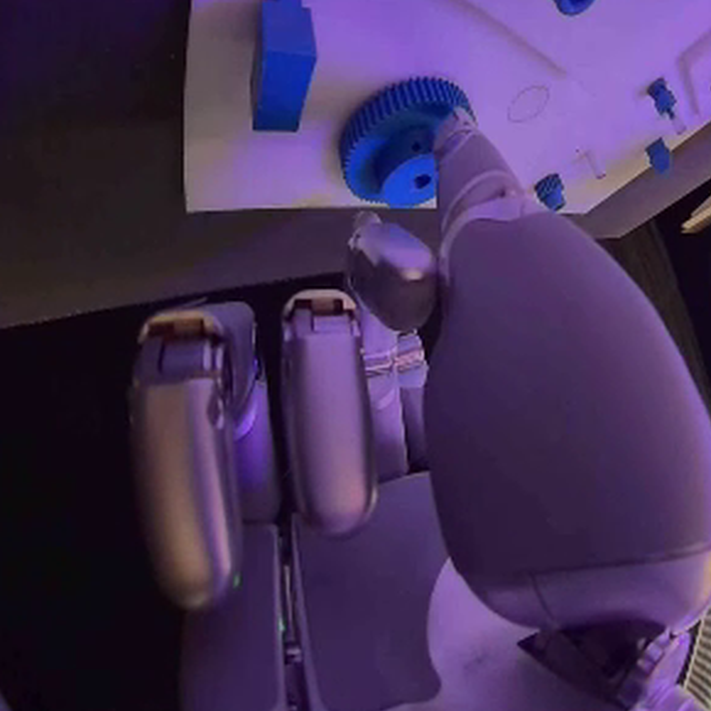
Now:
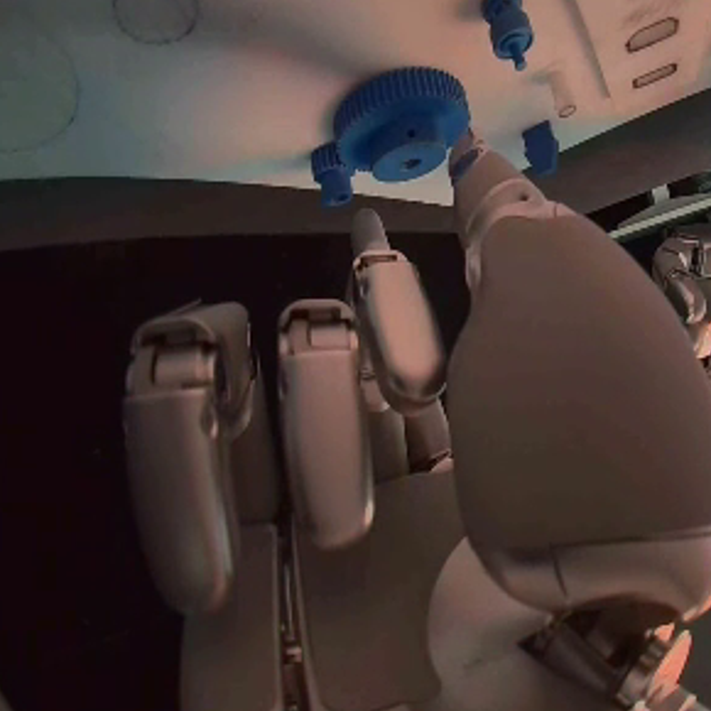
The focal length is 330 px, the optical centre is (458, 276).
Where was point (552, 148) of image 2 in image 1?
[669, 153]
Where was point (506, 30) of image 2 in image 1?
[666, 98]
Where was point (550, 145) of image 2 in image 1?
[668, 152]
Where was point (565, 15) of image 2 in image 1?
[682, 79]
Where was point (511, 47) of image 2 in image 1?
[668, 106]
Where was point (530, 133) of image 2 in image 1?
[654, 147]
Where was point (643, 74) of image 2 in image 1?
out of view
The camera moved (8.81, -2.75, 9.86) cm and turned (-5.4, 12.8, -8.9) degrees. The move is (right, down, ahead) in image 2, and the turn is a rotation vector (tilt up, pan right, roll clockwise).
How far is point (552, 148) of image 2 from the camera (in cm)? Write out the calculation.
Same point in image 1: (669, 153)
Lens distortion: too large to triangulate
Estimated depth: about 18.6 cm
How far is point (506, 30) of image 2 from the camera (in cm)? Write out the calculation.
Same point in image 1: (666, 98)
Lens distortion: too large to triangulate
Estimated depth: about 8.9 cm
